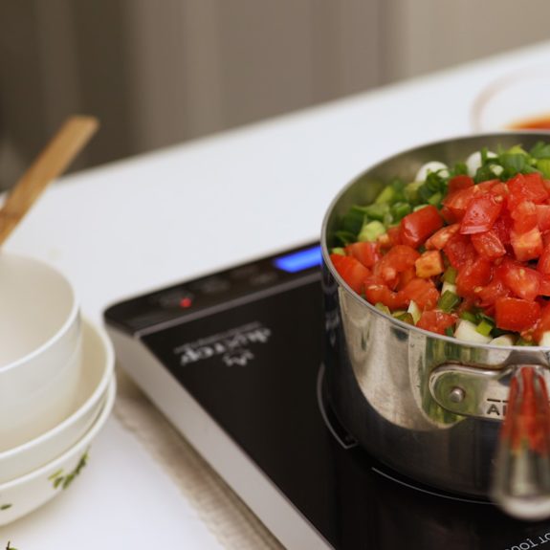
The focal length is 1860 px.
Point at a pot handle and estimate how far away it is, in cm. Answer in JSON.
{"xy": [529, 453], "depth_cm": 77.3}
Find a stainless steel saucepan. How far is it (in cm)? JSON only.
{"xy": [524, 387], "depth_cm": 85.3}
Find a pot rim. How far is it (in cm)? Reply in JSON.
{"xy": [525, 347], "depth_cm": 85.4}
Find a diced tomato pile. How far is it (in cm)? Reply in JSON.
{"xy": [503, 255], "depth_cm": 91.8}
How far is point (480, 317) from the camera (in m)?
0.915
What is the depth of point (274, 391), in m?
1.023
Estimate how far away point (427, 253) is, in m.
0.936
